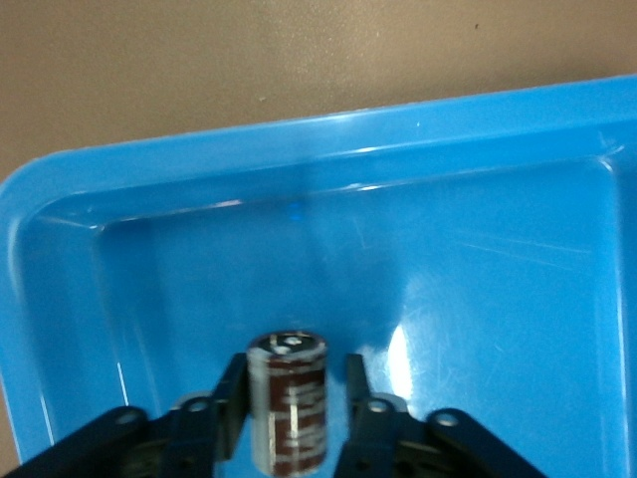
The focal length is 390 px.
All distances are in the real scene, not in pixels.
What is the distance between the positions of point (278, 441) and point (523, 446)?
0.11 m

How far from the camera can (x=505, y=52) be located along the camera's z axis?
15.4 cm

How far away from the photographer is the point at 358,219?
15.7cm

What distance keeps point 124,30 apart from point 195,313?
11.5cm

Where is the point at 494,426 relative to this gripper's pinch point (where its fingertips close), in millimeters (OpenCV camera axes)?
(86, 19, 4)

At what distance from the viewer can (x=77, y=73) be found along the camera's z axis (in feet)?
0.49

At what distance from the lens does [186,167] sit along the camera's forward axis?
0.12 metres

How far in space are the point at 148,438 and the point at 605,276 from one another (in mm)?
183

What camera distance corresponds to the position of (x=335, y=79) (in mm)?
153

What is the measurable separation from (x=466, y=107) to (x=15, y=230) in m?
0.15

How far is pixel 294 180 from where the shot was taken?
0.467 ft

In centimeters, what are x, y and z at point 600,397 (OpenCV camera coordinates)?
(12.3, 6.8, 16.9)

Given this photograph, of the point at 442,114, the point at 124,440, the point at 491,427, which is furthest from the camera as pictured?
the point at 491,427

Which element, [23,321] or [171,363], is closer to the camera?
[23,321]

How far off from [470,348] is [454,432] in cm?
6.8

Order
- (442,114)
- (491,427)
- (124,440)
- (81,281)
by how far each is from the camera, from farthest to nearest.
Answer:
(491,427) → (81,281) → (442,114) → (124,440)

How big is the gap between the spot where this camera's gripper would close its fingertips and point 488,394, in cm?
8.3

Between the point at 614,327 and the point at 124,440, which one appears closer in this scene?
the point at 124,440

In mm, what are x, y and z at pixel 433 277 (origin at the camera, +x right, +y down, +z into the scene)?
(47, 14, 161)

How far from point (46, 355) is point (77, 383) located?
0.02 metres

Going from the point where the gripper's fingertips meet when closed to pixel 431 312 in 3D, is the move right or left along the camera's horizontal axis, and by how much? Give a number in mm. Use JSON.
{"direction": "right", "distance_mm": 57}

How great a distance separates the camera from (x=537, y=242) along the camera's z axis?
160 mm

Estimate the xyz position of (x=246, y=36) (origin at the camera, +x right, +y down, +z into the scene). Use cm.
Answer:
(-3.0, -8.1, 15.1)

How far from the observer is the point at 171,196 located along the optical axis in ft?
0.45

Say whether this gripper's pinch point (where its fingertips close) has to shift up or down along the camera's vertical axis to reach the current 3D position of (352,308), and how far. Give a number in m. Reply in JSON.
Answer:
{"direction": "up", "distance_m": 0.035}

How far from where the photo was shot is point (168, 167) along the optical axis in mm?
124
